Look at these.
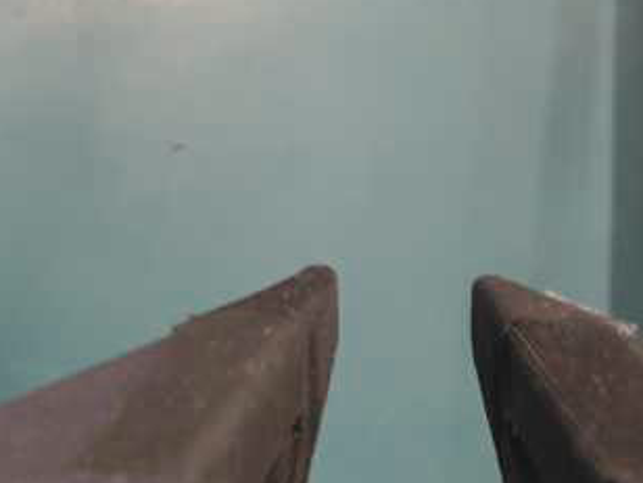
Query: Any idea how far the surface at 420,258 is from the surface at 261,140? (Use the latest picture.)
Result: 5.0 cm.
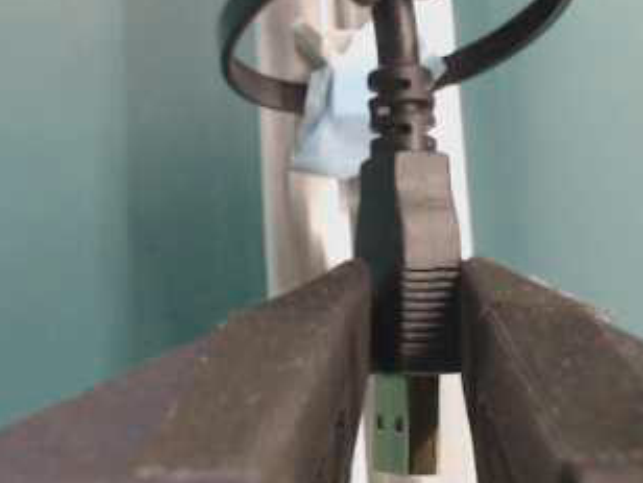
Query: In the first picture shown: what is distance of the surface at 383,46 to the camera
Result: 34.4 cm.
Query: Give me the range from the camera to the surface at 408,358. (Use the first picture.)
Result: 30.2 cm.
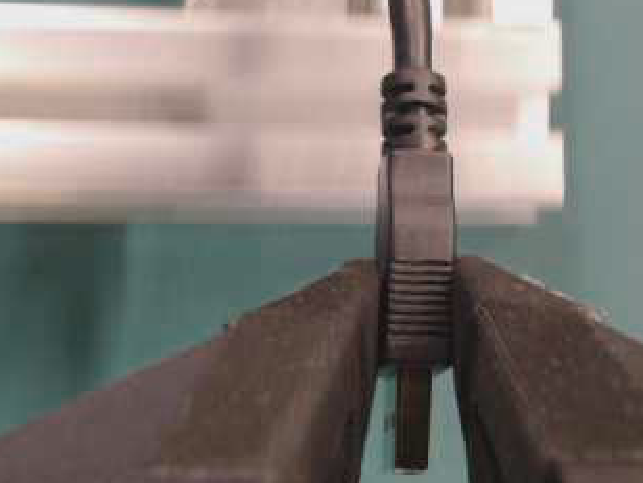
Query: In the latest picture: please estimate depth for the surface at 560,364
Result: 10.5 cm.
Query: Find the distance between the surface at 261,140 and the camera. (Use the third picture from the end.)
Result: 32.9 cm.
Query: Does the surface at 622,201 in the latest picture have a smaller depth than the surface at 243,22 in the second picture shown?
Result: No.
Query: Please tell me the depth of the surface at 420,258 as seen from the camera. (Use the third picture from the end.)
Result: 31.4 cm.
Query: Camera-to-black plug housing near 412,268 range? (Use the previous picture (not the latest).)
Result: 15.6 cm.
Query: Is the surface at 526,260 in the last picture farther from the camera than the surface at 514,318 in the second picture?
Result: Yes.
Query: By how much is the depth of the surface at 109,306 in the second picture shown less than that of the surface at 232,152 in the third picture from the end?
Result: 11.1 cm.
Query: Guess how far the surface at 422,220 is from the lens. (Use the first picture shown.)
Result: 31.9 cm.
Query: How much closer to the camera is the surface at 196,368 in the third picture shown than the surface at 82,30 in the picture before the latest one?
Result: 12.2 cm.
